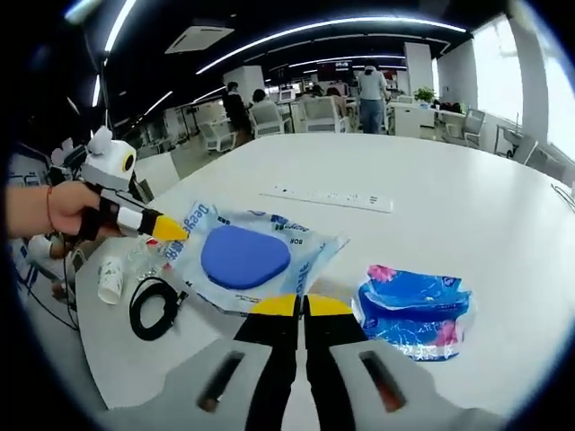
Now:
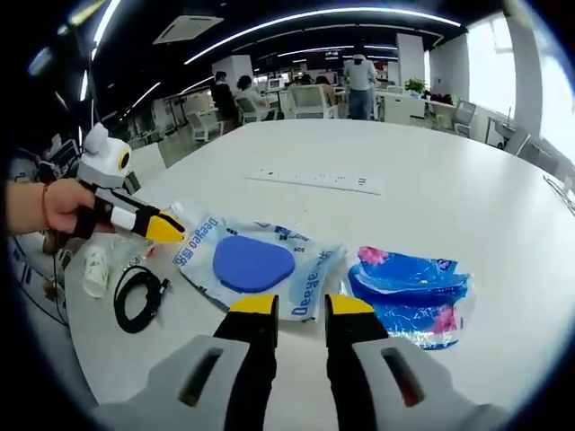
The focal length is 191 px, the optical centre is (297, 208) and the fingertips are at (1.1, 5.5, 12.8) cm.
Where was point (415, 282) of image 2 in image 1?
[421, 299]
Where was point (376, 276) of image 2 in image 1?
[385, 293]
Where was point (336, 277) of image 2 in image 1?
[348, 295]
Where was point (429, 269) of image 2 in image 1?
[435, 286]
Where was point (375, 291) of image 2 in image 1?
[383, 307]
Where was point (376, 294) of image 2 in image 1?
[384, 310]
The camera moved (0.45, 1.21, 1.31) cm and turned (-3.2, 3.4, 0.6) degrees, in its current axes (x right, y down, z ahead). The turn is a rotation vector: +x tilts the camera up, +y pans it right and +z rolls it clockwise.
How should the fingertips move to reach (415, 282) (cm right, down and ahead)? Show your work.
In image 1: (421, 299)
Lens distortion: too large to triangulate
Depth by eye ≈ 15.9 cm
Right of the camera ≈ 12.3 cm
Down from the camera ≈ 7.7 cm
From the fingertips = (right, down, depth) - fingertips = (12.3, 7.7, 15.9) - (1.1, 5.5, 12.8) = (11.2, 2.2, 3.1) cm
If I closed now, would that point be between the fingertips? no
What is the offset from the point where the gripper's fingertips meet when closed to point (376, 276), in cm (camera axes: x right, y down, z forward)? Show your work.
In image 1: (385, 293)
Lens distortion: too large to triangulate
Depth by eye ≈ 18.1 cm
Right of the camera ≈ 8.5 cm
Down from the camera ≈ 7.2 cm
From the fingertips = (right, down, depth) - fingertips = (8.5, 7.2, 18.1) - (1.1, 5.5, 12.8) = (7.4, 1.7, 5.3) cm
If I closed now, would that point be between the fingertips? no
